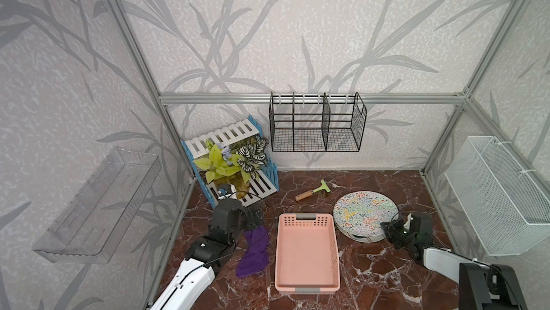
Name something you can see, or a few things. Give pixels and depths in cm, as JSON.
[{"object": "black wire basket", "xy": [297, 122], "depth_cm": 106.2}, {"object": "blue white slatted crate", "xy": [193, 147], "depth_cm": 92.6}]
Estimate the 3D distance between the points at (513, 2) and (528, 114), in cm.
33.6
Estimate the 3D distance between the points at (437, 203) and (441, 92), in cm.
49.4
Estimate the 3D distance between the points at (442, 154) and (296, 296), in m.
0.92
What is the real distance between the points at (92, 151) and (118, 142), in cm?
10.9
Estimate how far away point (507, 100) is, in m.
0.80
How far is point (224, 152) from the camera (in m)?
0.91
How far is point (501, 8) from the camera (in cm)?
75.9
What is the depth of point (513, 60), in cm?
77.4
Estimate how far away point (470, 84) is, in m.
0.92
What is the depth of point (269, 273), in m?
0.90
